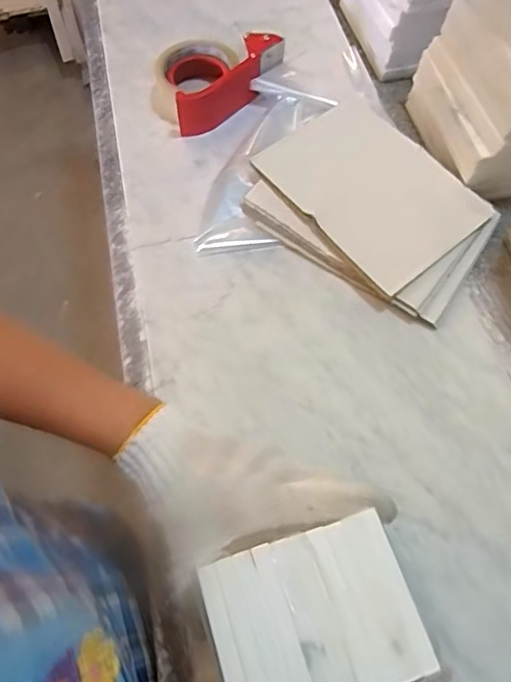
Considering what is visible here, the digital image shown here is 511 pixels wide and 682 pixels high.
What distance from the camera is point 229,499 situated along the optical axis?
353mm

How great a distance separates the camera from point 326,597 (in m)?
0.304

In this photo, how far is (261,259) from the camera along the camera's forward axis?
1.785 ft

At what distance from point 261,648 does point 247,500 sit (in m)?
0.077

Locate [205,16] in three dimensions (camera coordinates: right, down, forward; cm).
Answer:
(-6.6, -43.0, 68.1)

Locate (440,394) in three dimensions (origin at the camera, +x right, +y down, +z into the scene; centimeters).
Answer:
(15.7, 4.3, 49.7)

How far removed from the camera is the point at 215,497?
354mm

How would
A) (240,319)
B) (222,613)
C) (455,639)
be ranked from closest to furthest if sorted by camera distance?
(222,613), (455,639), (240,319)

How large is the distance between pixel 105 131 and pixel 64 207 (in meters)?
1.250

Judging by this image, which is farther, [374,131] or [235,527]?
[374,131]

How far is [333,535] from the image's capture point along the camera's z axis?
0.313 meters

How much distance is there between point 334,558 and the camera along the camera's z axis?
1.015 ft

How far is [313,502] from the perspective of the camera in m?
0.347

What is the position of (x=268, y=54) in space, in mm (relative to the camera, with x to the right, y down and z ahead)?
(15, -323, 589)

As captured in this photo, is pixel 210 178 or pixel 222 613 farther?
pixel 210 178

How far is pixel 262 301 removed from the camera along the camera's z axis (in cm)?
52.7

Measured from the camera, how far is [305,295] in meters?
0.528

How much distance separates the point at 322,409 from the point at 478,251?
0.224 m

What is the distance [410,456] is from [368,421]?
0.042m

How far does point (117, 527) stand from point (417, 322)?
405 mm

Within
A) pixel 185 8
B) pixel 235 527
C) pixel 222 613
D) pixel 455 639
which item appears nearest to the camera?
pixel 222 613

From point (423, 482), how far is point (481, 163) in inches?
11.74

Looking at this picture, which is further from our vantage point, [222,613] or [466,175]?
[466,175]
